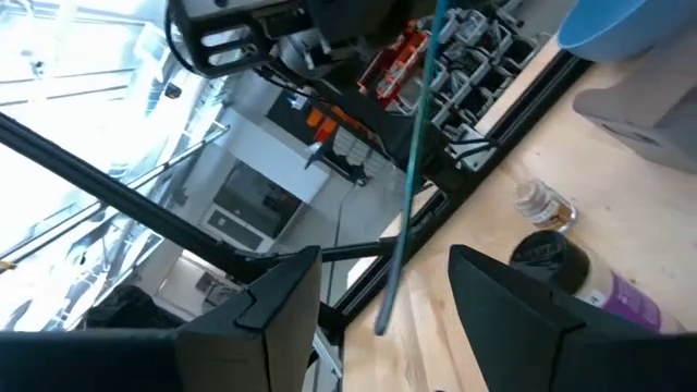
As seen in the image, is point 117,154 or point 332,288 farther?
point 117,154

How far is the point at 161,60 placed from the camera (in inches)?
144.93

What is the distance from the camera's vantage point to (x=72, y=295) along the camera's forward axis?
4108 mm

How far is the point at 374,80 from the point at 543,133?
5.878ft

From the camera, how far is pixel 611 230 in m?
0.32

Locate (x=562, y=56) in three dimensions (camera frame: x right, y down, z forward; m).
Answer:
(0.329, -0.220, 0.540)

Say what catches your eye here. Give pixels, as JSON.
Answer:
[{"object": "handle", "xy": [413, 163]}]

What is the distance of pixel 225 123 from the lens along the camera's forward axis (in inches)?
181.74

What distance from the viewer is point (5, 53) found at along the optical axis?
102.32 inches

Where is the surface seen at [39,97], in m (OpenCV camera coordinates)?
(-2.622, -0.850, 2.938)

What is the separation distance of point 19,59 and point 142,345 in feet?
12.58

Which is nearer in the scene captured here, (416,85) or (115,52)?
(416,85)

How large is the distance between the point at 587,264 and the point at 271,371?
22.4 cm

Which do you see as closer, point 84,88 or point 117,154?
point 84,88

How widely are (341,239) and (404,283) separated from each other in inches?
136.87

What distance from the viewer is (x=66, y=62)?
9.992 ft

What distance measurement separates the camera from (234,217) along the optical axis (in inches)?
191.39

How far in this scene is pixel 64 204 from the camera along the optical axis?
3.60 m
